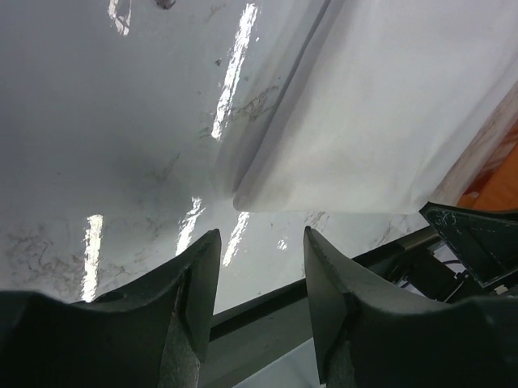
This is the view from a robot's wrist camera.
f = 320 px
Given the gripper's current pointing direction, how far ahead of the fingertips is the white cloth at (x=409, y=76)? 3.3 inches or so.
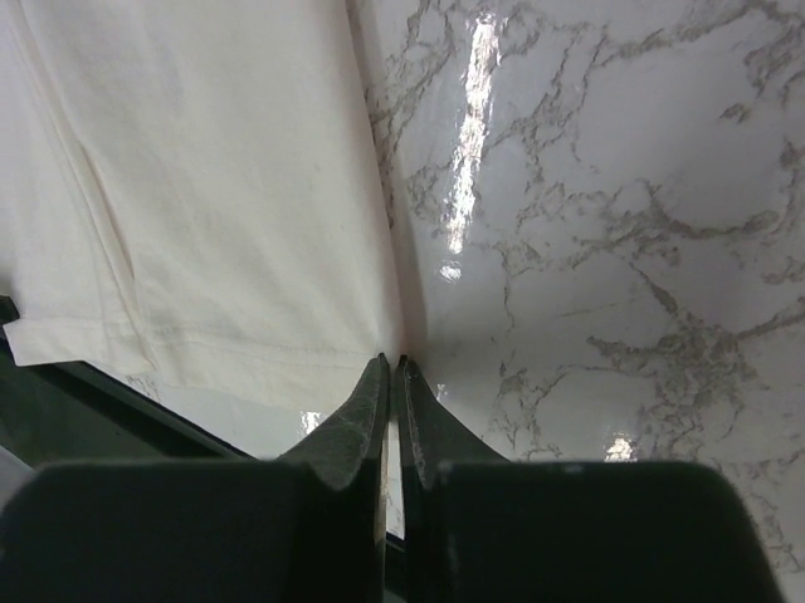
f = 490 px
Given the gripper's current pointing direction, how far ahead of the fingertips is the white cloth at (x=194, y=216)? 2.1 inches or so.
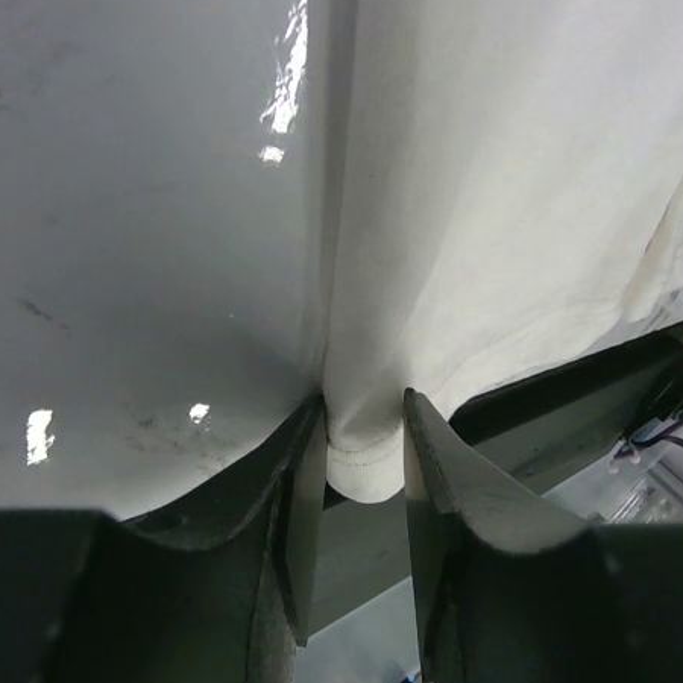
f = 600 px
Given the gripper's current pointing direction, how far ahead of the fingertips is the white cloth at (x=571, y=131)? 1.7 inches or so.
